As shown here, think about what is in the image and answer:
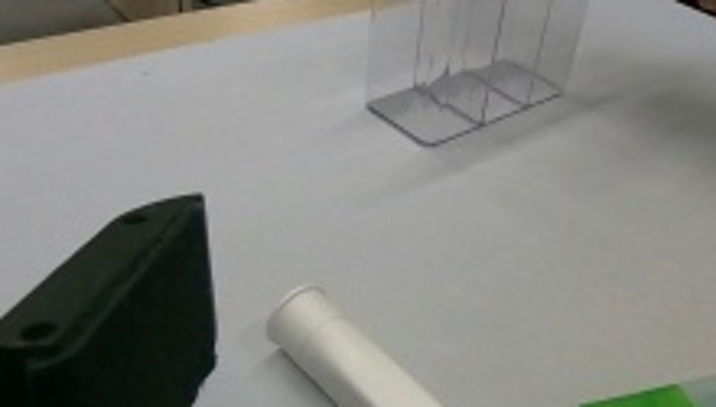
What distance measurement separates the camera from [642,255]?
325 mm

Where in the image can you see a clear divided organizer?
(476, 21)

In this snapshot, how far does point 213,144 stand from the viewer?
15.06 inches

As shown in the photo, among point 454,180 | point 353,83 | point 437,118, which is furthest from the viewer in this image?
point 353,83

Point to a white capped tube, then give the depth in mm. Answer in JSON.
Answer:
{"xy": [379, 395], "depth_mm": 231}

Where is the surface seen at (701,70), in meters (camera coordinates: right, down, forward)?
(0.254, -0.099, 0.497)

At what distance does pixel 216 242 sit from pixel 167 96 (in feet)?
0.450

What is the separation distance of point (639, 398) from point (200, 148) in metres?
0.248

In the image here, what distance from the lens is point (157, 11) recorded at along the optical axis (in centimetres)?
187.9

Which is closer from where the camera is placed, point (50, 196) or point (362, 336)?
point (362, 336)

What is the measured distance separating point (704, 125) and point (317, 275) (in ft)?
0.923

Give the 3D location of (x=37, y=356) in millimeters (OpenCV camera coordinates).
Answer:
(-27, 13, 64)

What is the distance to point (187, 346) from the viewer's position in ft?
0.294

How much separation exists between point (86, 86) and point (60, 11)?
190.7cm

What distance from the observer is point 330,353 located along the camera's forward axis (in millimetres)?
244

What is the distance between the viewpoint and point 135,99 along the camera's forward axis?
41.5cm

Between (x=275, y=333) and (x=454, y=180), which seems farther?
(x=454, y=180)

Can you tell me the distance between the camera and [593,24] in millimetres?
557

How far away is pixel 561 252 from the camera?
325 millimetres
